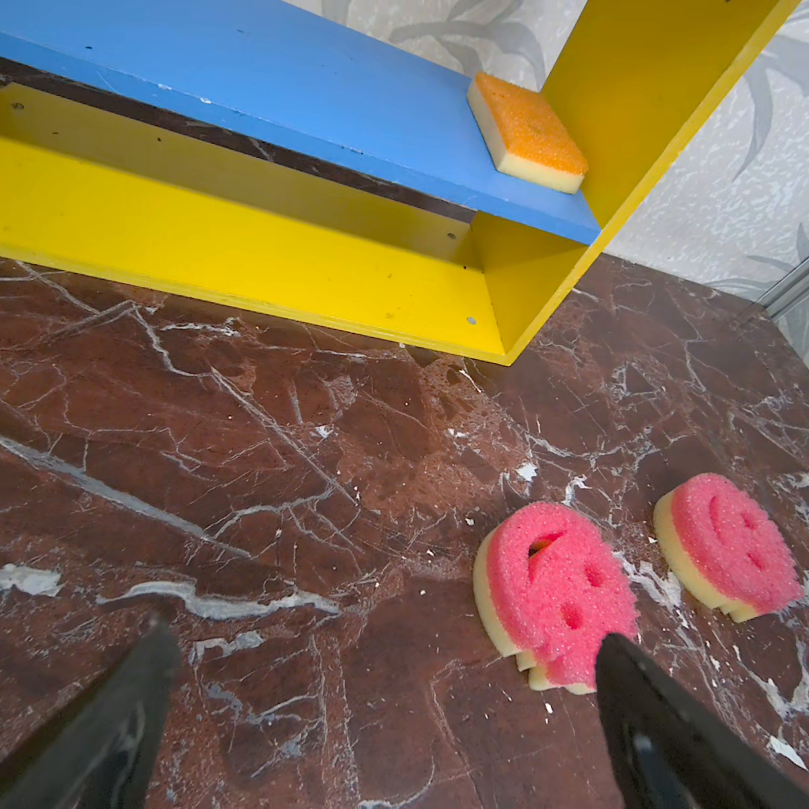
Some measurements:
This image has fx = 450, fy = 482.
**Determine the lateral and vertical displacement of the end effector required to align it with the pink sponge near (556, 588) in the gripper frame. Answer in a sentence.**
The alignment correction needed for the pink sponge near (556, 588) in the tool frame is 11.1 centimetres to the right and 13.4 centimetres down.

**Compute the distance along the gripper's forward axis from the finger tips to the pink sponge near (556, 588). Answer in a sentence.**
The remaining forward travel before the fingers are even with the pink sponge near (556, 588) is 14.0 centimetres.

